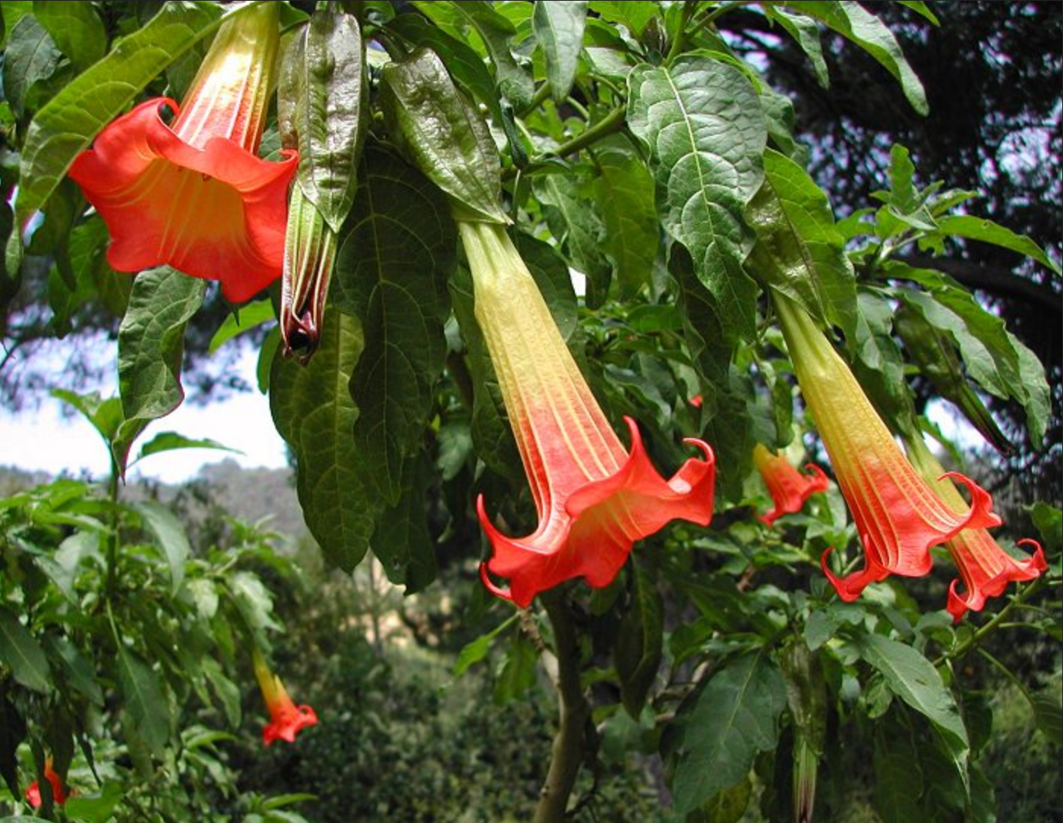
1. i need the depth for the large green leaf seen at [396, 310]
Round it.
0.76 metres
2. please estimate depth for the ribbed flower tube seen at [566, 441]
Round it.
0.69 metres
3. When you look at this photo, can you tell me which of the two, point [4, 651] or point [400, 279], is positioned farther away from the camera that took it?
Point [4, 651]
